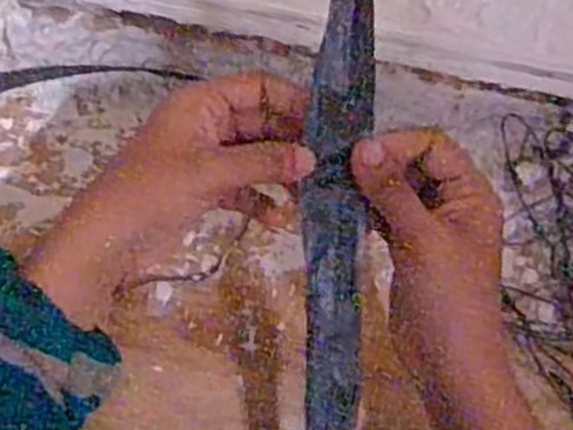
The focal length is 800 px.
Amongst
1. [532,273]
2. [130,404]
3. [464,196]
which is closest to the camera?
[464,196]

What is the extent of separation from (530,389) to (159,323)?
209 millimetres

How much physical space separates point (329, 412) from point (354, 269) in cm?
6.8

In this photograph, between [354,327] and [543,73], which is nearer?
[354,327]

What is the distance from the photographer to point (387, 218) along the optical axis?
0.376 meters

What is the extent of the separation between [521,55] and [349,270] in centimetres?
20.9

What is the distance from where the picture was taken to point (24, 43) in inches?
19.60

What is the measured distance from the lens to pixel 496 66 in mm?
495

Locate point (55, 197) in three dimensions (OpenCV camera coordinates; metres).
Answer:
(-0.138, -0.010, 0.469)

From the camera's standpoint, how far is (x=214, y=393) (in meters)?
0.435

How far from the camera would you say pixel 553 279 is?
48.6cm

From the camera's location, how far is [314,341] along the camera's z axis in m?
0.383

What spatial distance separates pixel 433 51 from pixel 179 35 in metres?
0.164

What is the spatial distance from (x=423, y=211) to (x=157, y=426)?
0.584ft

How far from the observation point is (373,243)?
1.241ft

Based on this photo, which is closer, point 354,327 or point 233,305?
point 354,327

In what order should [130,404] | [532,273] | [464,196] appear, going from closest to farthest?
[464,196] < [130,404] < [532,273]

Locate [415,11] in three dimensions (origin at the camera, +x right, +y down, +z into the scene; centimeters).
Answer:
(7.9, -12.6, 49.5)

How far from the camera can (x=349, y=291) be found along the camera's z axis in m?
0.381

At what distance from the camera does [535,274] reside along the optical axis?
487 millimetres

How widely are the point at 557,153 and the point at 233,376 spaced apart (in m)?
0.251

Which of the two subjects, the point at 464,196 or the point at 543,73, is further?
the point at 543,73

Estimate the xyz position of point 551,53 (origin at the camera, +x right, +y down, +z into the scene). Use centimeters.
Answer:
(16.5, -10.1, 50.7)
